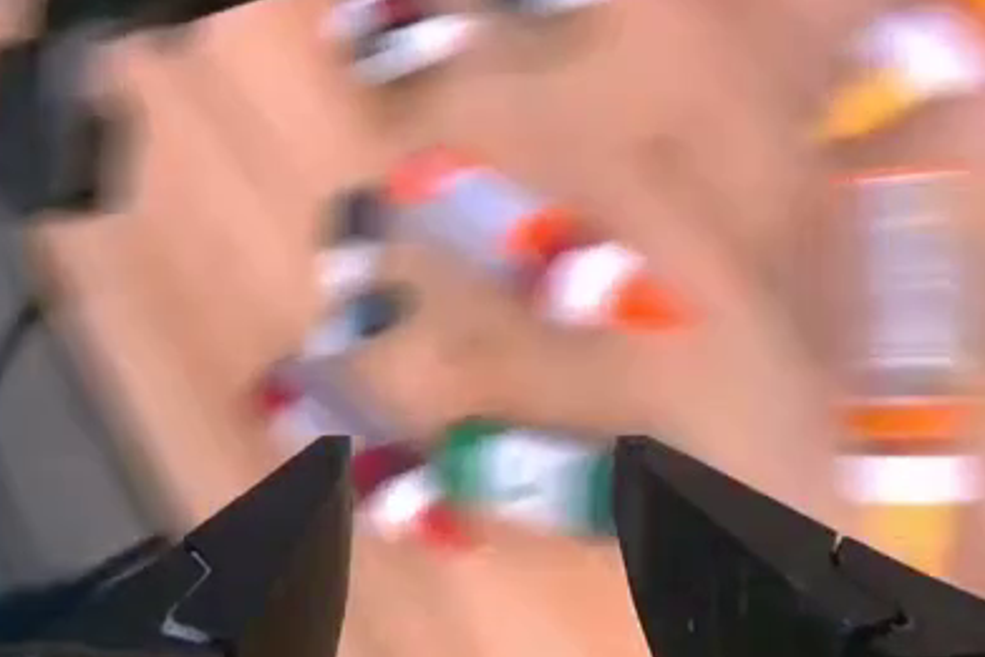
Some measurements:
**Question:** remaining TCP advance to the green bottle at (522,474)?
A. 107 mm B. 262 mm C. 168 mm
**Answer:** C. 168 mm

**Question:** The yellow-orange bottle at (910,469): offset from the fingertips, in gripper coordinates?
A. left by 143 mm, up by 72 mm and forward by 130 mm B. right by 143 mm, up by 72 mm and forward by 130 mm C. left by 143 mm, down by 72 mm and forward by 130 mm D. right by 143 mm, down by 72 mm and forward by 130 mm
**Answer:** D. right by 143 mm, down by 72 mm and forward by 130 mm

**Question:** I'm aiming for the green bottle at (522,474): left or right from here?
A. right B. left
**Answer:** A. right

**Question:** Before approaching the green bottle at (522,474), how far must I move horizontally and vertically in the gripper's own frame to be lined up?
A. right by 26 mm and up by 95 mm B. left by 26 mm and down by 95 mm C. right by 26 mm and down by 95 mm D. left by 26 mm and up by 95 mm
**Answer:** C. right by 26 mm and down by 95 mm

